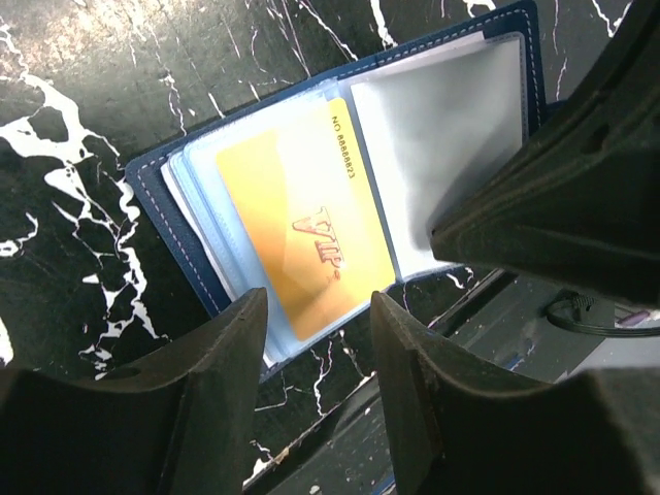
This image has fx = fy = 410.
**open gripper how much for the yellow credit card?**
5.3 centimeters

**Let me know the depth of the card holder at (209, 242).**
14.3 centimeters

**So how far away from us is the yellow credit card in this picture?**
14.9 centimeters

